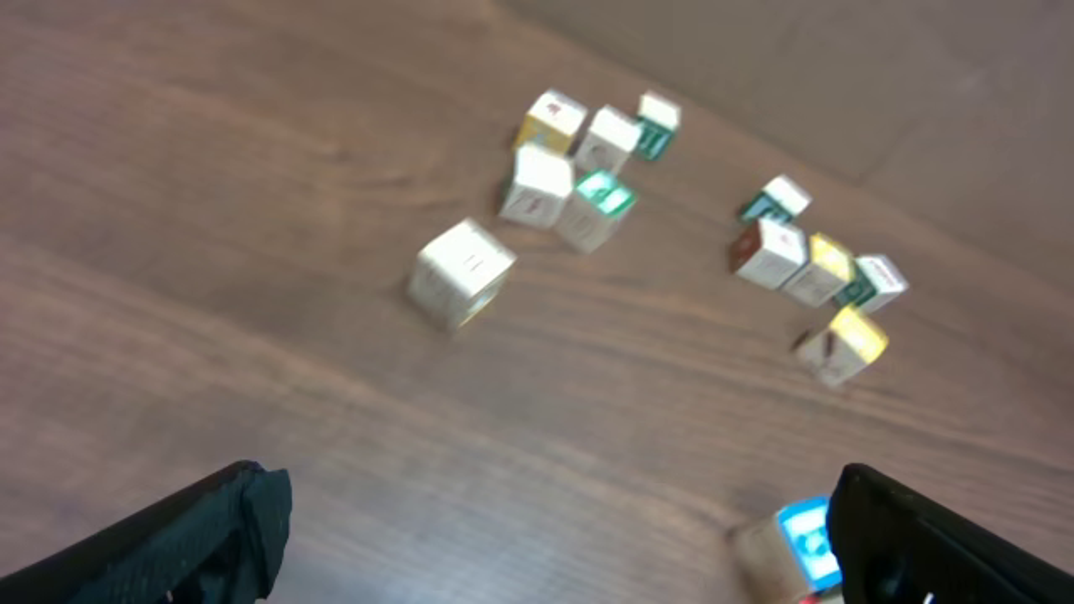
Query: To slide the cream cube located at column 769, row 254 away from the centre of the photo, which side of it should I push, left or right?
Result: left
Query: If this photo were flipped top-to-bottom, which side of the cream cube located at column 769, row 254 would the cream-white cube located at column 464, row 260 be on: right or left?
Result: left
